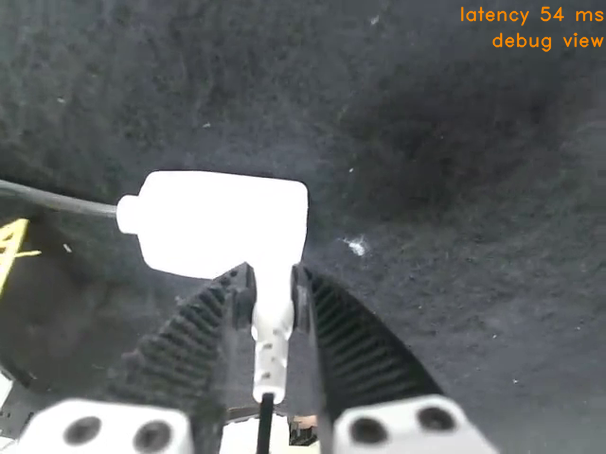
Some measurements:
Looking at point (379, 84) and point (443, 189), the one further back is point (443, 189).
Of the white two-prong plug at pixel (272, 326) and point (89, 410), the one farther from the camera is the white two-prong plug at pixel (272, 326).
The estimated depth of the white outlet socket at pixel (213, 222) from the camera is 4.9 inches.
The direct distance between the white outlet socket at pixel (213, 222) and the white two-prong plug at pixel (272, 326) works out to 1.4 inches.
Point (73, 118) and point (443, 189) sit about 4.2 inches from each other.
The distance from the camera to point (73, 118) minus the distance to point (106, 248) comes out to -1.5 inches.
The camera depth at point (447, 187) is 5.0 inches.
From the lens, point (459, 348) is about 7.4 inches away.
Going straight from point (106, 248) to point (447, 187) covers 4.6 inches.
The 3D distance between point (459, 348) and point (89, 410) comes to 6.2 inches.
